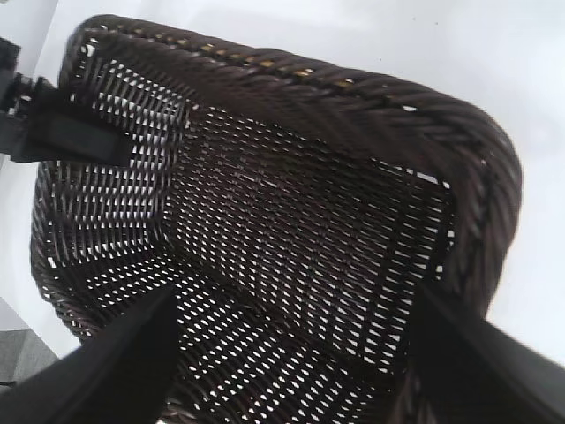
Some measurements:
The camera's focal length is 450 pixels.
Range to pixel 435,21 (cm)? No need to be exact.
33 centimetres

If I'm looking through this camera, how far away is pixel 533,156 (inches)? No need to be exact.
11 inches

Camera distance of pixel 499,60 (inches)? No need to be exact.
12 inches

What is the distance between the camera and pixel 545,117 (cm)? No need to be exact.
28 centimetres

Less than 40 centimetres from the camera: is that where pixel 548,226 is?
yes

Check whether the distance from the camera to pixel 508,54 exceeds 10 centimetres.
yes

